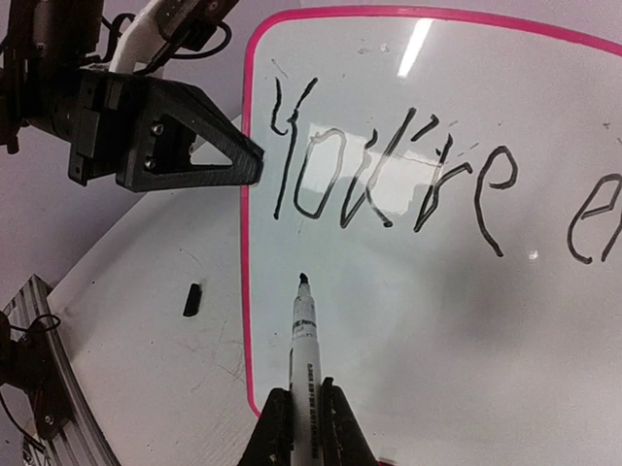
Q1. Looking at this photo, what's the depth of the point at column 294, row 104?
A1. It's roughly 6 inches from the lens.

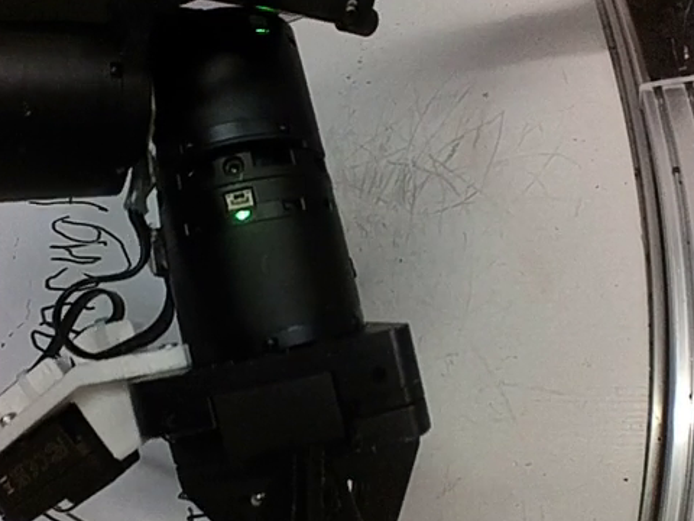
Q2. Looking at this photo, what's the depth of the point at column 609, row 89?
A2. It's roughly 15 inches from the lens.

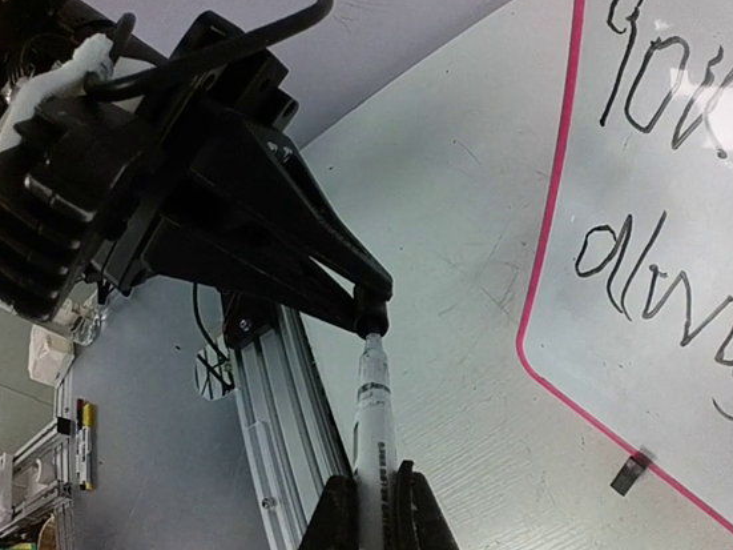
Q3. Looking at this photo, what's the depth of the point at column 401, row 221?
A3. It's roughly 19 inches from the lens.

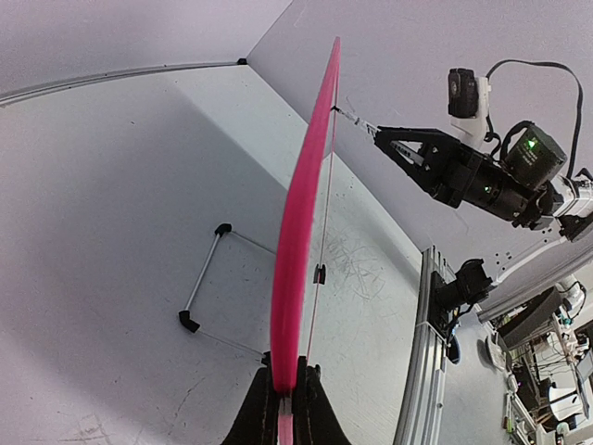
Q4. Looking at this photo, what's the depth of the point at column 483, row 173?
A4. It's roughly 12 inches from the lens.

